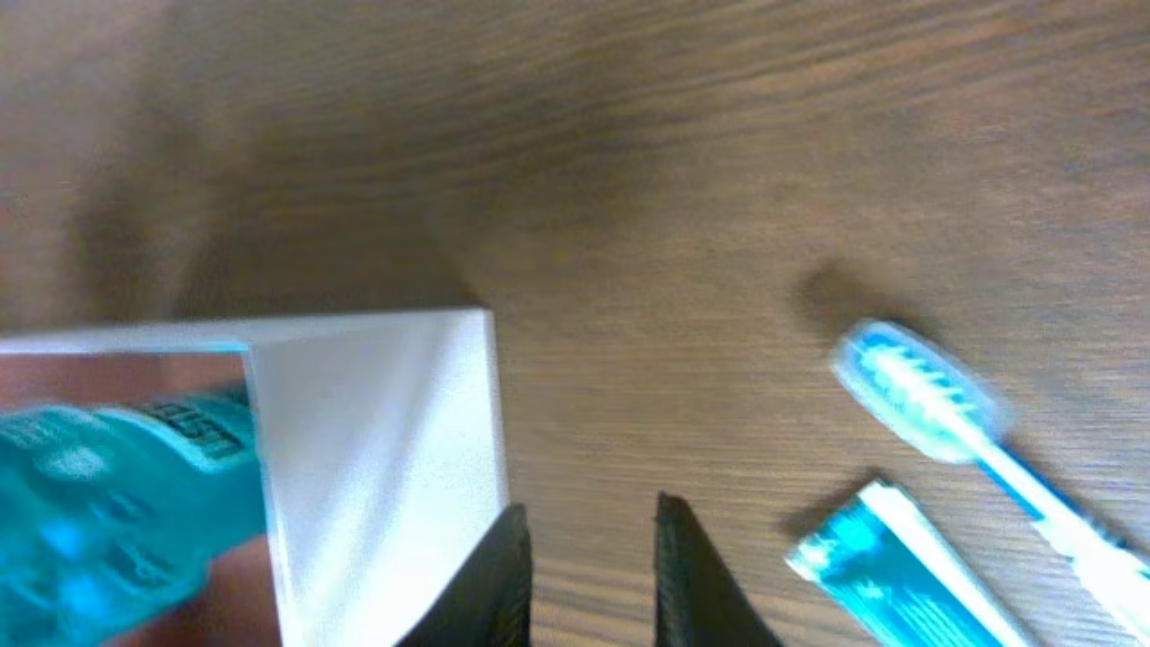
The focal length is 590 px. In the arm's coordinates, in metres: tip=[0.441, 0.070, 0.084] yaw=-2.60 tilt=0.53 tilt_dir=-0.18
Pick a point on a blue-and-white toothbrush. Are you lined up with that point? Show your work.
Blue-and-white toothbrush: pixel (920, 392)
Going straight down, the gripper lands at: (690, 412)
Error right in the image ~ 0.058 m
Error up in the image ~ 0.017 m
Image right, in the arm's axes = (cos(yaw), sin(yaw)) = (cos(-2.60), sin(-2.60)) = (-0.857, -0.516)
Image up, in the arm's axes = (-sin(yaw), cos(yaw)) = (0.516, -0.857)
Move = error right * image right + error up * image up = 0.058 * (-0.857, -0.516) + 0.017 * (0.516, -0.857) = (-0.041, -0.044) m
Target = tip + move = (0.441, 0.070) + (-0.041, -0.044) = (0.400, 0.026) m
Distance to move = sqrt((-0.041)**2 + (-0.044)**2) = 0.060 m
Lined up (within 0.02 m)? 0.060 >= 0.02, so no
